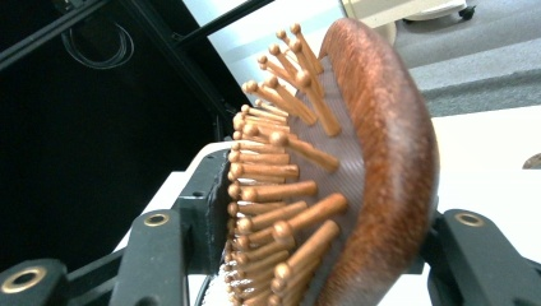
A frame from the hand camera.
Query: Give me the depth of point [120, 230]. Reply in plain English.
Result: The distance between the lens and point [120, 230] is 1.25 m.
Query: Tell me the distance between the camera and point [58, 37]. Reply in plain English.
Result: By my estimate, point [58, 37] is 1.08 m from the camera.
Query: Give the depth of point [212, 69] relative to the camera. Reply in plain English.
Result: Relative to the camera, point [212, 69] sits at a depth of 1.40 m.
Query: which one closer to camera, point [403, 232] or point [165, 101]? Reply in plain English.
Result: Between point [403, 232] and point [165, 101], the one closer to the camera is point [403, 232].
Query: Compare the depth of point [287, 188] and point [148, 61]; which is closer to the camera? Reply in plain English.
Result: Out of point [287, 188] and point [148, 61], closest to the camera is point [287, 188].
